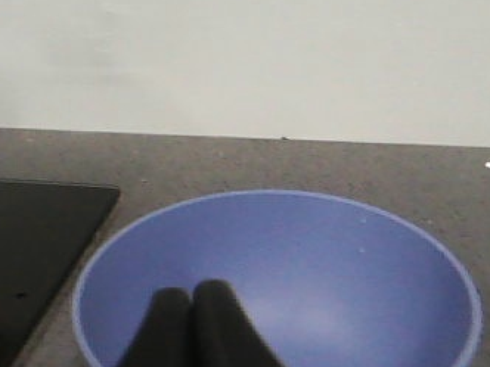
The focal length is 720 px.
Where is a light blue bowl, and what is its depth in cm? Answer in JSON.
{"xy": [368, 308], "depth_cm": 31.1}
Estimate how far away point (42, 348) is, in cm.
35.4
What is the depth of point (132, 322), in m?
0.316
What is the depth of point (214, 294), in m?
0.109
